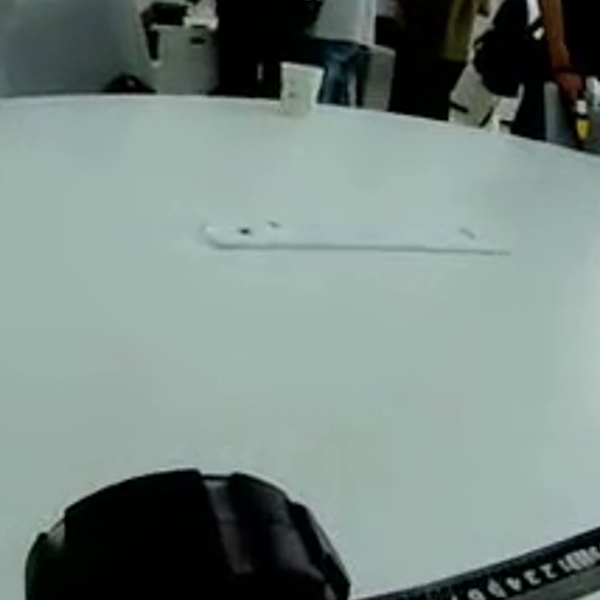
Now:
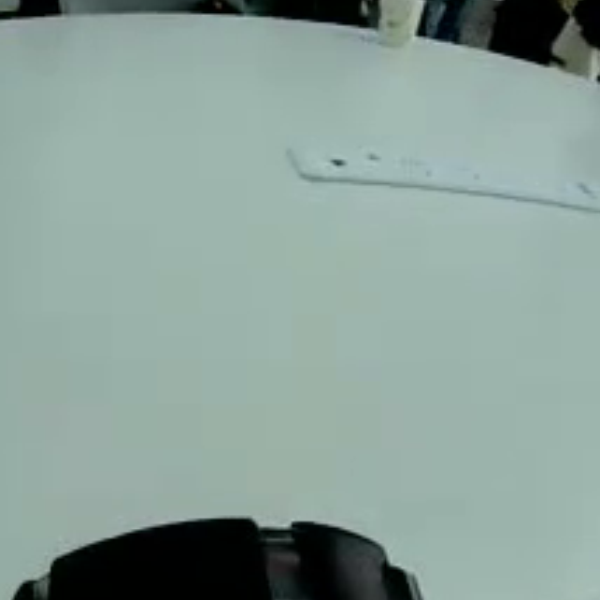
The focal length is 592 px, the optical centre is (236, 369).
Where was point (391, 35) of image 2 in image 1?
[292, 105]
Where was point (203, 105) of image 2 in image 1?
[123, 185]
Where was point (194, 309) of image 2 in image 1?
[132, 366]
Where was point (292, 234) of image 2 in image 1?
[211, 297]
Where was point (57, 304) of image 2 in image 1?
[13, 368]
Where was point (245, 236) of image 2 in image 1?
[170, 302]
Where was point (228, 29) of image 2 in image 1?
[140, 109]
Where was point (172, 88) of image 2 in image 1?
[94, 170]
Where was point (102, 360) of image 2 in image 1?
[58, 412]
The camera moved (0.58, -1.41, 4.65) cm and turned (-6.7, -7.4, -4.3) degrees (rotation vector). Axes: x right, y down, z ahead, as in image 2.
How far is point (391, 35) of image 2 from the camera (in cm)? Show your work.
Same point in image 1: (292, 105)
Lens distortion: too large to triangulate
Estimated depth ≈ 76.9 cm
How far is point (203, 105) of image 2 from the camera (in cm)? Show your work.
Same point in image 1: (123, 185)
Lens distortion: too large to triangulate
Estimated depth ≈ 49.6 cm
